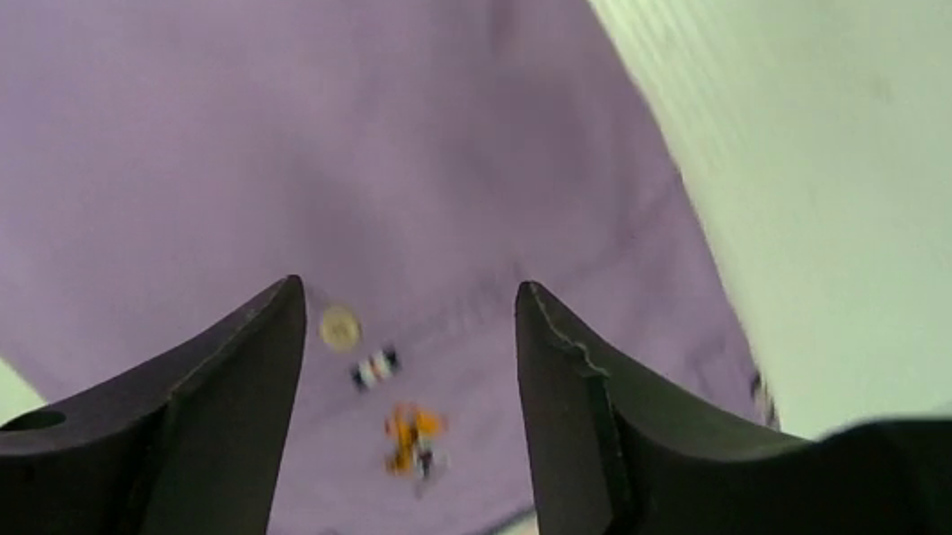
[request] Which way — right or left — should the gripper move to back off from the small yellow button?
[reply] right
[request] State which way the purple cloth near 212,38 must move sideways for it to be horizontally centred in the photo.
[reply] right
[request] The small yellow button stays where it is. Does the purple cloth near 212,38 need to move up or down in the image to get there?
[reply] down
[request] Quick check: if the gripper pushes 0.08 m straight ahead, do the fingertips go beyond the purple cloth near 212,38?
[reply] no
